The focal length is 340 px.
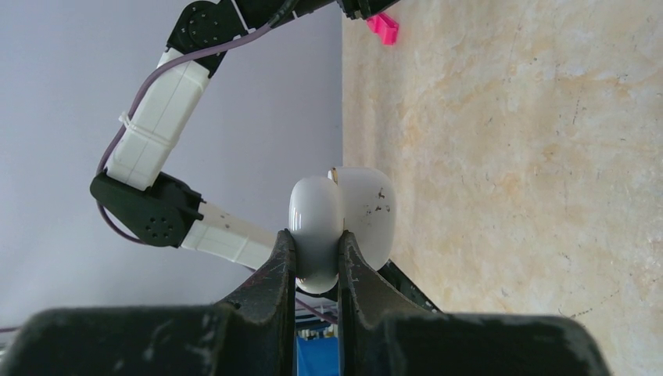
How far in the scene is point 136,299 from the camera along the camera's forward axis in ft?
2.740

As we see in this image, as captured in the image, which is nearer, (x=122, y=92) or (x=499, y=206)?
(x=499, y=206)

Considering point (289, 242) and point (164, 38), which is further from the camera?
point (164, 38)

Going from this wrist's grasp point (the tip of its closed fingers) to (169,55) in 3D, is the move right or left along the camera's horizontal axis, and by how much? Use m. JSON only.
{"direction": "left", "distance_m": 0.176}

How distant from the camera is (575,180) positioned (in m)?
0.229

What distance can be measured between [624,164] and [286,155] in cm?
71.1

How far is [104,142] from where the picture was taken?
0.742 m

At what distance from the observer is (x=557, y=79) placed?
0.780 feet

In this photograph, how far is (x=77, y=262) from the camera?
2.573 feet

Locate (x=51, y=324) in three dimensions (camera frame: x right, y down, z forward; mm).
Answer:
(-28, 13, 33)

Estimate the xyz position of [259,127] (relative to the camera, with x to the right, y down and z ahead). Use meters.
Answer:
(-0.173, -0.151, 0.814)

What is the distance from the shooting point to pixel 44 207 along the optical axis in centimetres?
74.2

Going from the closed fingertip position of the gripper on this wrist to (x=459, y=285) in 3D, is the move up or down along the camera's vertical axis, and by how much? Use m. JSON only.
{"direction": "down", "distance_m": 0.085}

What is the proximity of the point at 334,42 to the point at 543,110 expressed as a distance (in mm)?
644

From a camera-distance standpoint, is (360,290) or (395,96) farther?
(395,96)

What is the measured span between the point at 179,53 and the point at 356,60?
0.381 m

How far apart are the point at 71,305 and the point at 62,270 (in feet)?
0.305

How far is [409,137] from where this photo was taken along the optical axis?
0.471 m

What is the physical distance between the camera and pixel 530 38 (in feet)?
0.847

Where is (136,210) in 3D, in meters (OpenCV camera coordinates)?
(-0.249, 0.025, 0.427)

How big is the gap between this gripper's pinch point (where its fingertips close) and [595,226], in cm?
18.9

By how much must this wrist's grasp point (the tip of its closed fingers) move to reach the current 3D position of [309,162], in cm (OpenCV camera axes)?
(-5.3, -9.1, 71.3)

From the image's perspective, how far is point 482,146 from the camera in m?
0.322

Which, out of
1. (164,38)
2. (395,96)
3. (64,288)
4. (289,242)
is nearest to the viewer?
(289,242)

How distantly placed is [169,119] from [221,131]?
402 mm

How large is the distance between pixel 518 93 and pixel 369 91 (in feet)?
1.193

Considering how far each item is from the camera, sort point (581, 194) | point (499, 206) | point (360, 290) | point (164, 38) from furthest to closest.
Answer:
point (164, 38) → point (499, 206) → point (581, 194) → point (360, 290)
